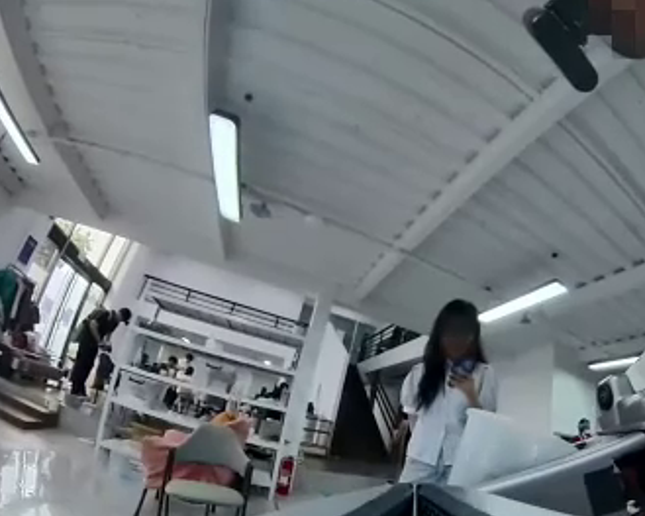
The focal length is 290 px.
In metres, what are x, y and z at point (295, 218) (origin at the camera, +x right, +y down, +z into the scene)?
(-0.297, -0.423, 3.381)

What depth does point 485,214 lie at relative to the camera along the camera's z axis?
2.403 meters

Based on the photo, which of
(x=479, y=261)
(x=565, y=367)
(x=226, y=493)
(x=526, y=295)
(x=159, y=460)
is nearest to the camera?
(x=226, y=493)

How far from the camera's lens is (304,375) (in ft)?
11.679

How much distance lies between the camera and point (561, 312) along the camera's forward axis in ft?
9.664

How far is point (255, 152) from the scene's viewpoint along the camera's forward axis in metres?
2.717

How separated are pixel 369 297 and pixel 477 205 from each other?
96.82 inches

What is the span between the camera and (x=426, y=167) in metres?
2.277

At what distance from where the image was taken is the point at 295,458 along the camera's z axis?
10.171 ft

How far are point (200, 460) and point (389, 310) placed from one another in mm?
3414

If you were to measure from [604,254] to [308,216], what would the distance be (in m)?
2.897

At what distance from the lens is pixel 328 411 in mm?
5587

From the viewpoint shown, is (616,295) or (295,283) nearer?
(616,295)

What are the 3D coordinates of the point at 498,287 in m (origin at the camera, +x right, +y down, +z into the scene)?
(2.123, 0.275, 3.196)

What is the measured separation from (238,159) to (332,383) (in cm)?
498.4

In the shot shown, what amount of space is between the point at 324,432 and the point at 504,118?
5669 millimetres

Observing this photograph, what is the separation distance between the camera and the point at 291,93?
213.7 centimetres

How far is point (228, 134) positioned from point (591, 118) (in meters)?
2.324

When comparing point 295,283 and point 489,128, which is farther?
point 295,283

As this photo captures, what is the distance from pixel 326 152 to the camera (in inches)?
98.26

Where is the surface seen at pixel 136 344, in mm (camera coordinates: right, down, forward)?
(-2261, 885, 3379)

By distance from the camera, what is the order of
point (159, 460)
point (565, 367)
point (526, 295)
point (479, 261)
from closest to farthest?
1. point (159, 460)
2. point (526, 295)
3. point (479, 261)
4. point (565, 367)

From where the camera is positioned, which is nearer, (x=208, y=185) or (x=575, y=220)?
(x=575, y=220)
